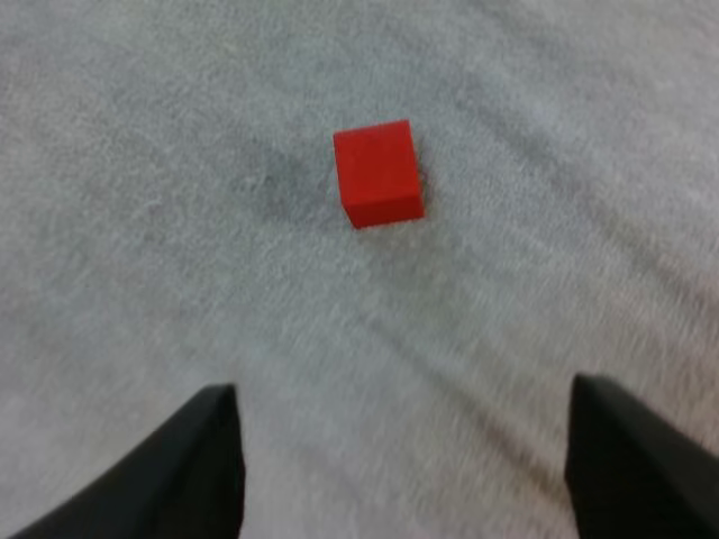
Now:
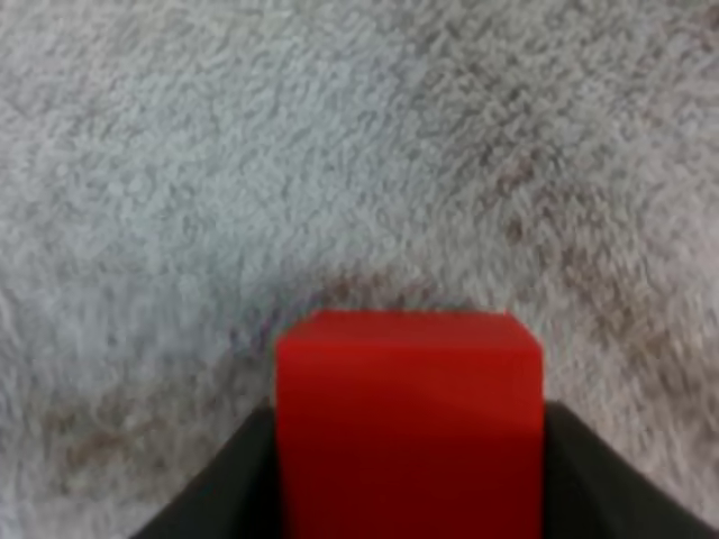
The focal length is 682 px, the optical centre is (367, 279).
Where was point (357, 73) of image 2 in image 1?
[391, 64]
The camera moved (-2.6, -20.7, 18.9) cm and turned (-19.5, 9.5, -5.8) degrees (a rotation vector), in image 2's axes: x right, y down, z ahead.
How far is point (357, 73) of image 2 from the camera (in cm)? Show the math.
Same point in image 1: (391, 64)
Lens distortion: small
With the camera's turn undone = (391, 64) rotated by (19.5, -9.5, 5.8) degrees = (310, -239)
Parallax in y = -239 - 73 = -312 px
Pixels from centre = -239 - 279 = -518 px
Depth = (focal length * move down - pixels from centre * move ahead) / parallax = (682 * (-20.7) - (-518) * 18.9) / (-312) = (-14117.4 - (-9790.2)) / (-312) = -4327.2 / (-312) = 13.9 cm
